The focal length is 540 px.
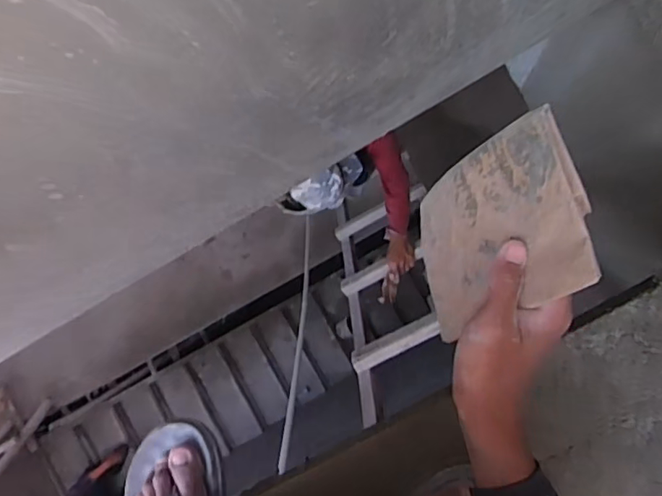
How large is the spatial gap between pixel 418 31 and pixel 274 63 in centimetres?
10.0

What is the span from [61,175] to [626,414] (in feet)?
1.667

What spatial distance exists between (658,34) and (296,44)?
0.456 m

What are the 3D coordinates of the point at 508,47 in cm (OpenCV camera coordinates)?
(15.4, -17.4, 44.7)

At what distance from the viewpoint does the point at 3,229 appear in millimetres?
285

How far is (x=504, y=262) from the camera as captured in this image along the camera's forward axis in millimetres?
333

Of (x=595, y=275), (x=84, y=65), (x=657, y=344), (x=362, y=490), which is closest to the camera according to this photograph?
(x=84, y=65)

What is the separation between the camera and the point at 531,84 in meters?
1.107

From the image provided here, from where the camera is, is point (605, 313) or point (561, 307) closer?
point (561, 307)

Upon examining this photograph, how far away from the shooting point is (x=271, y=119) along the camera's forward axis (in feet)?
1.067

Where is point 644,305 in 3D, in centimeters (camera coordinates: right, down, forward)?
(29.0, 5.2, 47.8)

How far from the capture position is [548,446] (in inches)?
21.32

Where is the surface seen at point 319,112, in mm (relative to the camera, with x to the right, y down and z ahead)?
(-7, -90, 354)

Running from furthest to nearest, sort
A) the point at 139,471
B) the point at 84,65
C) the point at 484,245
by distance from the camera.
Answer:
the point at 139,471, the point at 484,245, the point at 84,65

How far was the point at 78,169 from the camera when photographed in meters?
0.263

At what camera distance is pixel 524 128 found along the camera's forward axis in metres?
0.330

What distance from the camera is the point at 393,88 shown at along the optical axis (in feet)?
1.285

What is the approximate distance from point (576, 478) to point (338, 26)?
19.66 inches

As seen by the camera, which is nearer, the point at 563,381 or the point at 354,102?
the point at 354,102

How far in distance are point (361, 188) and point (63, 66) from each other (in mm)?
2078

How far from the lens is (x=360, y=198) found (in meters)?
2.236

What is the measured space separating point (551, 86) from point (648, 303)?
0.545 metres

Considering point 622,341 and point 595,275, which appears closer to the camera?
point 595,275
